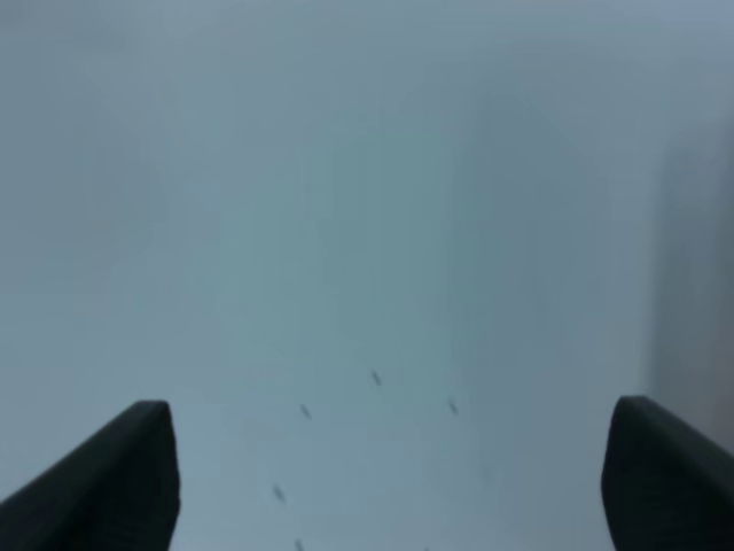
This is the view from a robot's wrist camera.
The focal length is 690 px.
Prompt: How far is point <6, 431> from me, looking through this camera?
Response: 10.7 in

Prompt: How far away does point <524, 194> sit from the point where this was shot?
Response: 11.2 in

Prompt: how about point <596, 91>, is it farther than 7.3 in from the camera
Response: Yes

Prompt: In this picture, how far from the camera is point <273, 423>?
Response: 11.2 in

